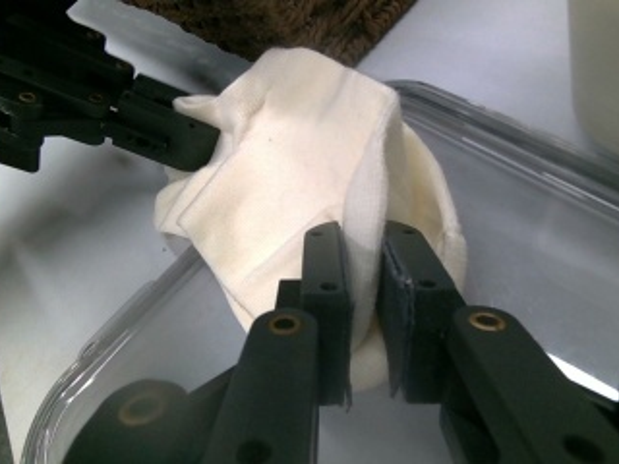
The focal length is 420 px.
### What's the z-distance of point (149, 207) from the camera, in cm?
Looks like 20.1 centimetres.

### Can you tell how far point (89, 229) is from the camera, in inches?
Point (89, 229) sits about 8.5 inches away.

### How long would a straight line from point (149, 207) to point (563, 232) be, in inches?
~6.7 inches

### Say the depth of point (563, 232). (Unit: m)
It's roughly 0.110 metres from the lens.

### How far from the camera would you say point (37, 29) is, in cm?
Roughly 17.4 centimetres.

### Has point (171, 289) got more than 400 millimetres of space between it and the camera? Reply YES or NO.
NO

